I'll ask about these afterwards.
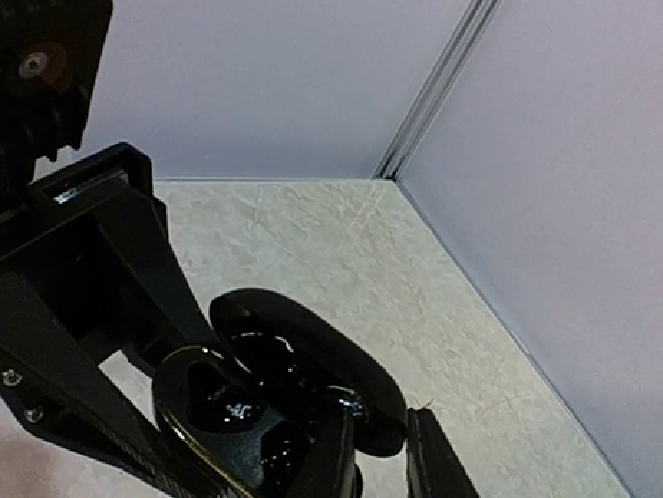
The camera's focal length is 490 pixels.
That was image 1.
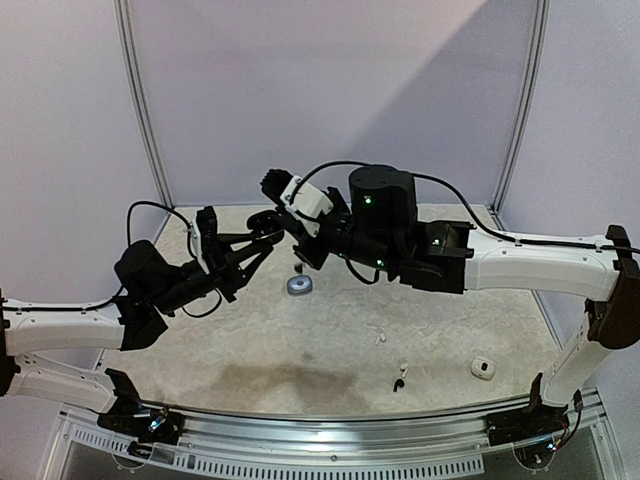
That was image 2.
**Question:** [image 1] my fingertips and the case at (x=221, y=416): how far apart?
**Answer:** 0.03 metres

